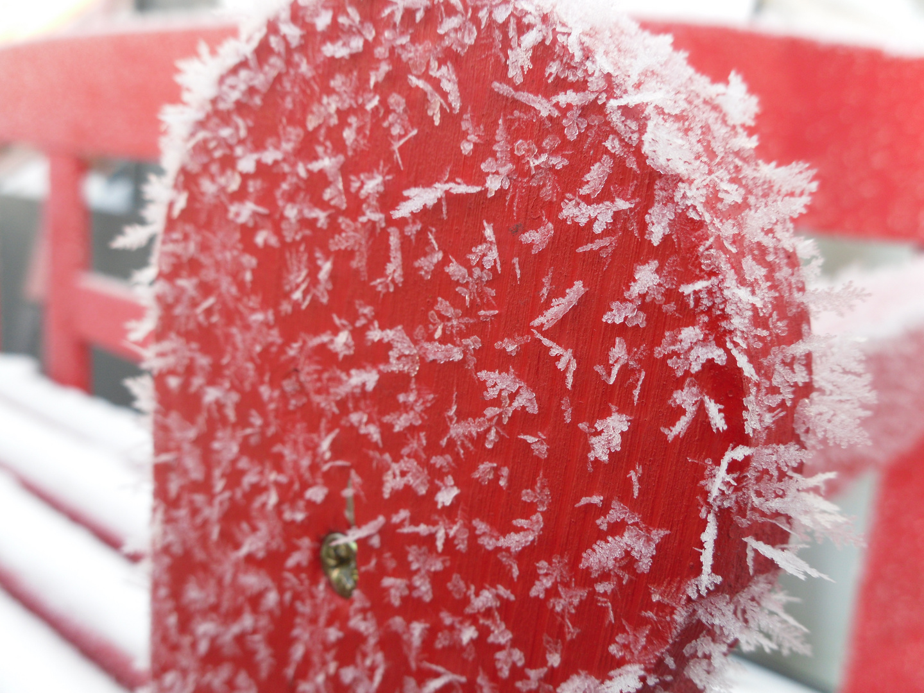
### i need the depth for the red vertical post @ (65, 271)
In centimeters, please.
74.0 cm.

